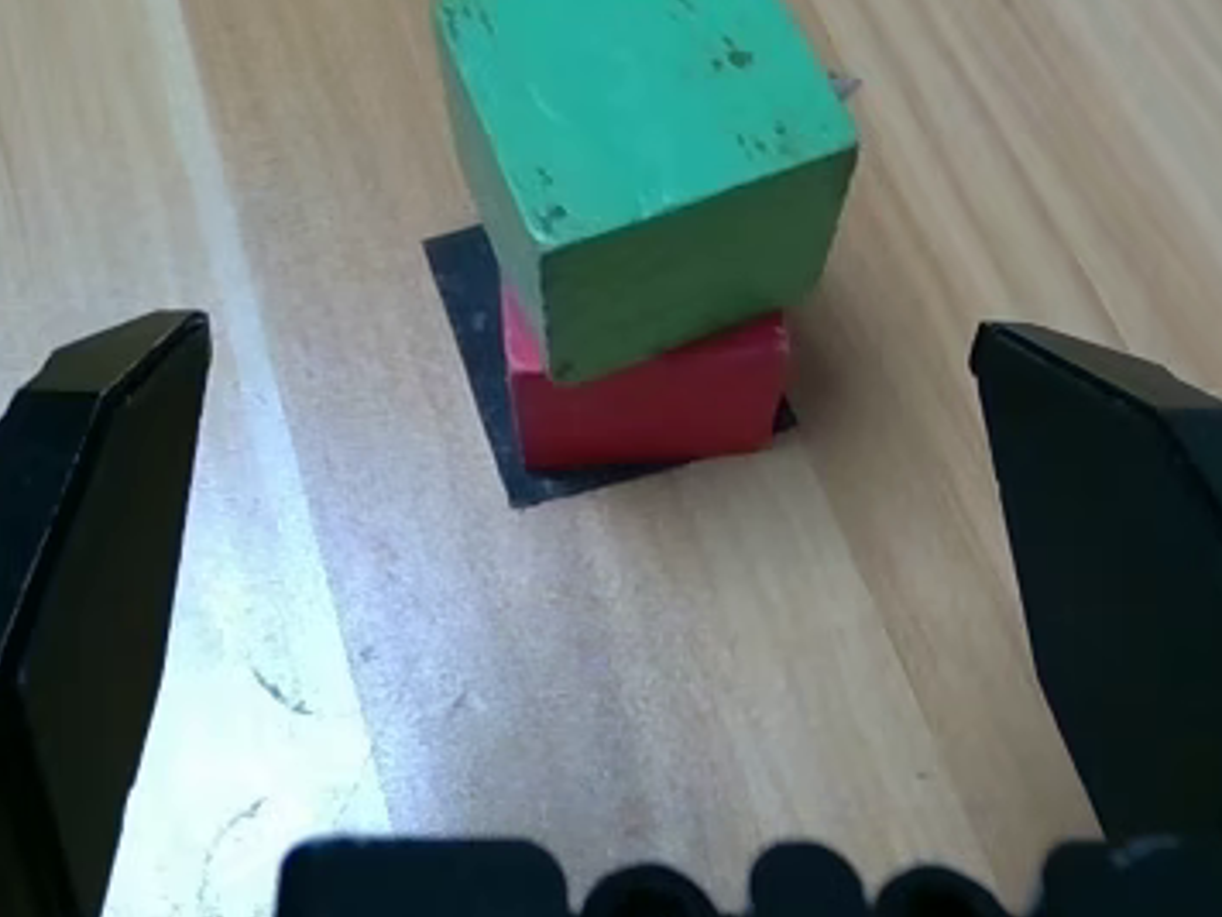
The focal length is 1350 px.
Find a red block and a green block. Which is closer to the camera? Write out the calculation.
Red block: at (698, 400), depth ≈ 20.9 cm
Green block: at (653, 135), depth ≈ 17.1 cm
Compare the depths: 17.1 < 20.9
Answer: green block
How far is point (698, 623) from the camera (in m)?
0.218
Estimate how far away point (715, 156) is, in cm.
16.8
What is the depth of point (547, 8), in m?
0.182
